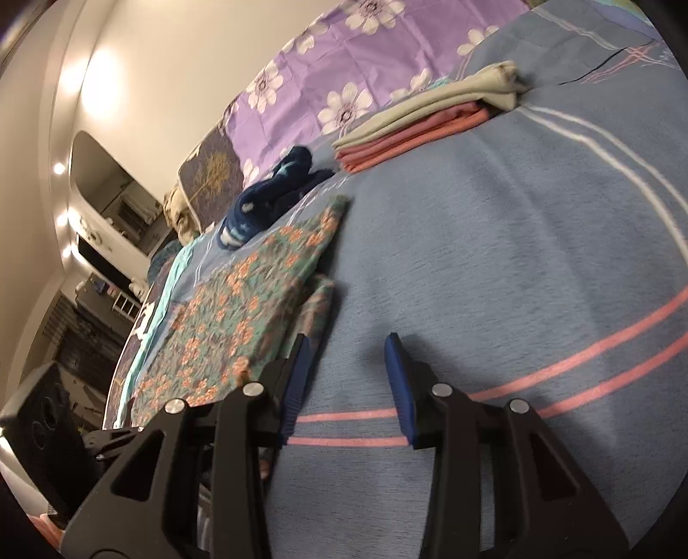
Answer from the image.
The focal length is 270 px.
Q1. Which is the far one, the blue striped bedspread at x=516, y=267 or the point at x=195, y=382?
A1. the point at x=195, y=382

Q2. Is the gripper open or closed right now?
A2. It's open.

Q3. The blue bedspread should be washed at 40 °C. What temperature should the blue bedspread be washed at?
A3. The blue bedspread should be washed at 40 °C.

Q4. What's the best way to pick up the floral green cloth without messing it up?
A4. Grip the folded edge and lift gently.

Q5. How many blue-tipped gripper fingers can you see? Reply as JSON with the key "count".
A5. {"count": 2}

